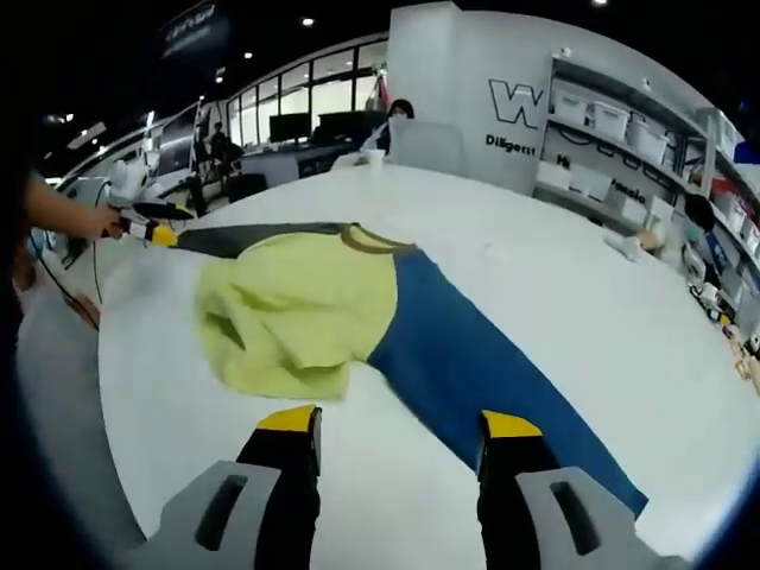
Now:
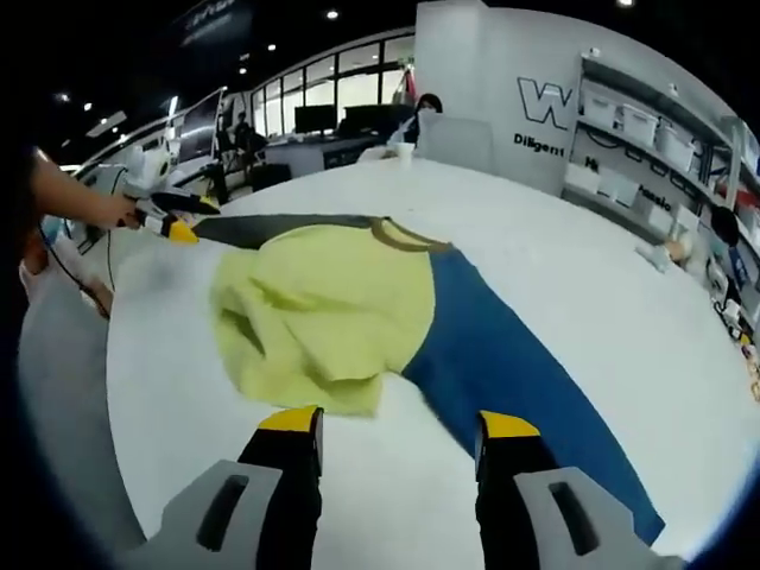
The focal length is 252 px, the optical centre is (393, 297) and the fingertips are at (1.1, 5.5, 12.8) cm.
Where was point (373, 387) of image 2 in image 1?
[341, 374]
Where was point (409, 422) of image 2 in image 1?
[376, 406]
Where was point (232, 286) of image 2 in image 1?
[215, 291]
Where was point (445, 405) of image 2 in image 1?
[409, 389]
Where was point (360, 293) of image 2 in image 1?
[330, 294]
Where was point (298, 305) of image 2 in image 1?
[274, 306]
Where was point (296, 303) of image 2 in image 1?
[272, 304]
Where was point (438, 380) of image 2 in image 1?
[402, 368]
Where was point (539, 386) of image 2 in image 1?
[499, 370]
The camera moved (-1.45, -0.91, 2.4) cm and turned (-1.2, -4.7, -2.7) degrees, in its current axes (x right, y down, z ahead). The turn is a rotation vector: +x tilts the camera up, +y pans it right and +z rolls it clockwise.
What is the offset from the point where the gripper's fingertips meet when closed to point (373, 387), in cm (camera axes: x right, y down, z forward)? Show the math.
Match in image 1: (341, 374)
Lens distortion: small
Without the rotation = (341, 374) rotated by (1.2, 4.7, 2.7) degrees = (359, 365)
Parallax in y = 365 - 387 = -22 px
Pixels from centre = 365 - 297 = 68 px
Depth = (focal length · move down - pixels from centre · move ahead) / parallax = (252 · (-0.91) - 68 · 2.4) / (-22) = (-229.32 - 163.2) / (-22) = -392.52 / (-22) = 17.8 cm
Right of the camera ≈ -1.5 cm
Down from the camera ≈ 6.7 cm
Offset = (right, down, depth) - fingertips = (-1.5, 6.7, 17.8) - (1.1, 5.5, 12.8) = (-2.6, 1.2, 5.0) cm
Would the fingertips close on that exact spot? no
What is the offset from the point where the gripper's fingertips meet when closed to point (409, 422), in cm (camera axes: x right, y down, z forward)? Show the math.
Match in image 1: (376, 406)
Lens distortion: too large to triangulate
Depth ≈ 16.6 cm
Right of the camera ≈ 1.1 cm
Down from the camera ≈ 9.0 cm
Offset = (right, down, depth) - fingertips = (1.1, 9.0, 16.6) - (1.1, 5.5, 12.8) = (0.0, 3.5, 3.8) cm
Would the fingertips close on that exact spot? no
